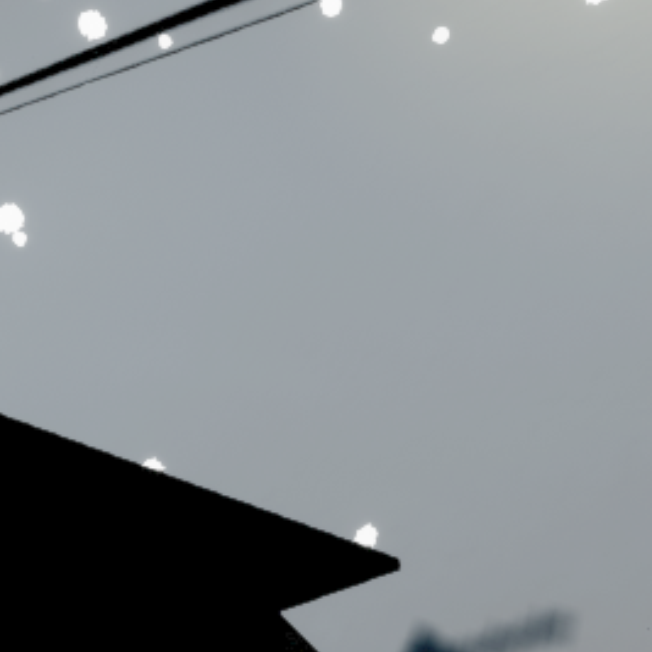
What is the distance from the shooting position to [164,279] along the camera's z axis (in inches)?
336

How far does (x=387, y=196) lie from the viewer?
21.8ft

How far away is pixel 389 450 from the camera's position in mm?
5442

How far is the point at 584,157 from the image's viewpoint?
17.8 ft

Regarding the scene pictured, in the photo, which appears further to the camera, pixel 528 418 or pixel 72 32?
pixel 72 32

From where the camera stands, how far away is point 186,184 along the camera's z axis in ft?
29.9

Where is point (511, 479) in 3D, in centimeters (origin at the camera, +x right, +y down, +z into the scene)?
(115, 95, 468)

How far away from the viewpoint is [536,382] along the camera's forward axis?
4.88 m

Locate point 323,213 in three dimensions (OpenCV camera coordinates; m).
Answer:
(0.00, -1.00, 7.16)

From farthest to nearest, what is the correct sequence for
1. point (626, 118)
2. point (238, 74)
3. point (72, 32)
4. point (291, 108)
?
point (72, 32)
point (238, 74)
point (291, 108)
point (626, 118)

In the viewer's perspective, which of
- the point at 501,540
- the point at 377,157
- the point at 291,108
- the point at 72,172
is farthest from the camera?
the point at 72,172

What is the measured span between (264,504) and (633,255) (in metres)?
3.26

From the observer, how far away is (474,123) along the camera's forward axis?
6.33m

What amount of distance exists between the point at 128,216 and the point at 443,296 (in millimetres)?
5277

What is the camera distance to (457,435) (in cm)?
511

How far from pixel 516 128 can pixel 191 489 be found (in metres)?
4.53

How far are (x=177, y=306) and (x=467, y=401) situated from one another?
3.92 m

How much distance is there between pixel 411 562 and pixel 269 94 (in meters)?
5.70

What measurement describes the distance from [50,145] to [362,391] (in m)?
8.76

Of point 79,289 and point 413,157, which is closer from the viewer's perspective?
point 413,157

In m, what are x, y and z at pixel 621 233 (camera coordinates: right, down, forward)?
(1.91, -0.59, 4.94)

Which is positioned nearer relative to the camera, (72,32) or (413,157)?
(413,157)

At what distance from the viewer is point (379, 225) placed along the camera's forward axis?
6560 millimetres
